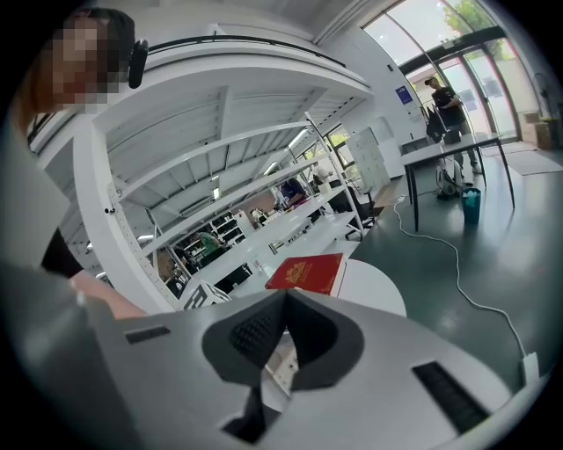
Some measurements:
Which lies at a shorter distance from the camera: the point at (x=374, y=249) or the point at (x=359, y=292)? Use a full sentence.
Out of the point at (x=374, y=249) and the point at (x=359, y=292), closest to the camera is the point at (x=359, y=292).
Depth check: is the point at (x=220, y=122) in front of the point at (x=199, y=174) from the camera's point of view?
Nope
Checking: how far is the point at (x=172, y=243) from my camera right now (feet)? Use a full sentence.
Judging by eye, the point at (x=172, y=243) is 3.6ft from the camera.
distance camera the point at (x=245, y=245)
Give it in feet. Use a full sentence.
Looking through the camera, the point at (x=245, y=245) is about 4.0ft away.
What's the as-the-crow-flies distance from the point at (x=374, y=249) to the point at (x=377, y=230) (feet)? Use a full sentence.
The real-world distance between the point at (x=374, y=249) and the point at (x=377, y=230) is approximately 1.3ft.
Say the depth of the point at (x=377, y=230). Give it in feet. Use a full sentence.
The z-distance from the camera to the point at (x=377, y=230) is 5.2ft.
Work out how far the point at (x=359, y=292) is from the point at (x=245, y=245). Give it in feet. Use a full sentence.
Between the point at (x=359, y=292) and the point at (x=245, y=245), the distance is 3.5ft.
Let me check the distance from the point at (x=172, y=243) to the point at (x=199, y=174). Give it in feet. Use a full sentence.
Between the point at (x=172, y=243) and the point at (x=199, y=174), the distance is 2.4ft.
